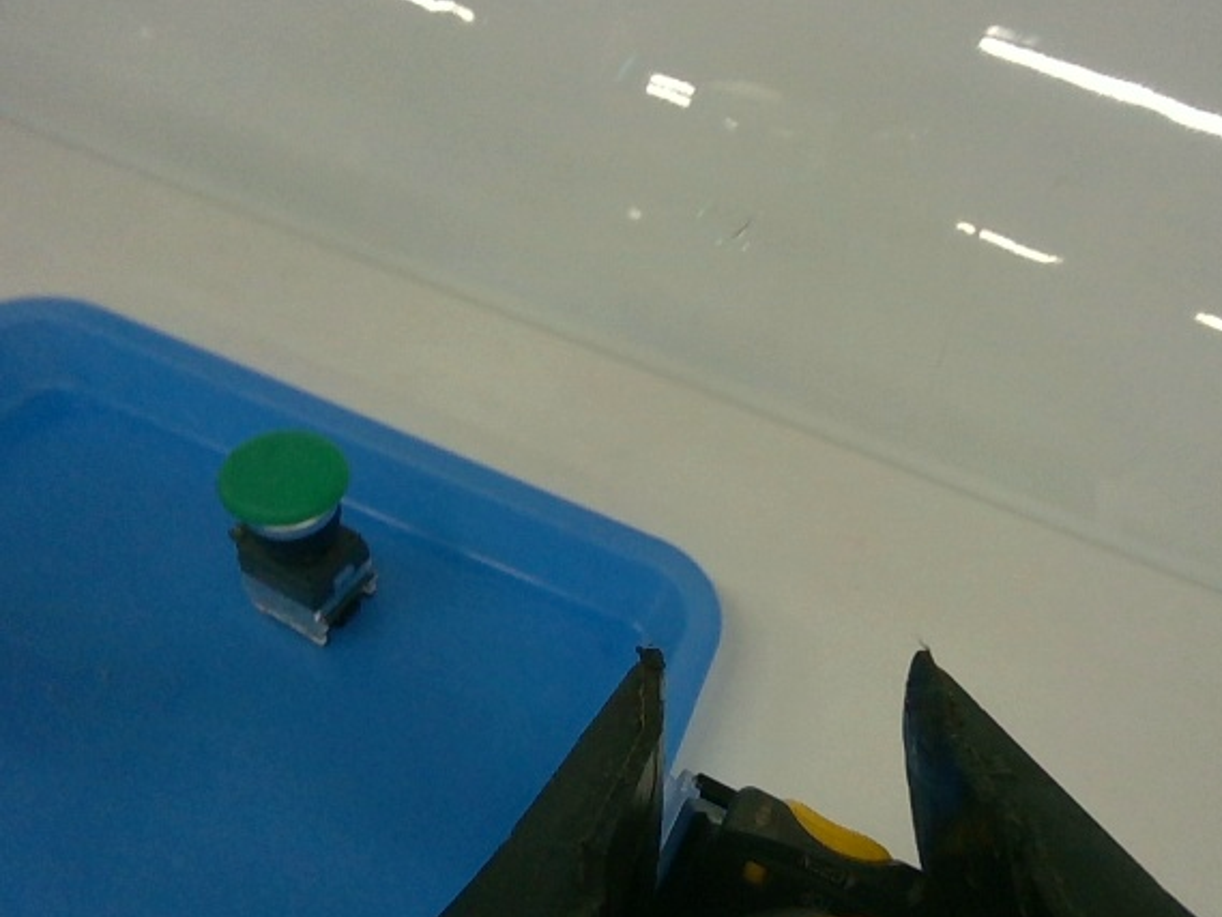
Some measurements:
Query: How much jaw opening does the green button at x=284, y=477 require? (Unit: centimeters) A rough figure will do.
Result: ~4 centimeters
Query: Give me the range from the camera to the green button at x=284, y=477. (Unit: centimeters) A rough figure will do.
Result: ~27 centimeters
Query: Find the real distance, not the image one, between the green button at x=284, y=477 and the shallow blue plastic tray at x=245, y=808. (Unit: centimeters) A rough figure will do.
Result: ~11 centimeters
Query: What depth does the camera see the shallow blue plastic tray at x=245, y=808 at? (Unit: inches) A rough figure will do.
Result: ~11 inches
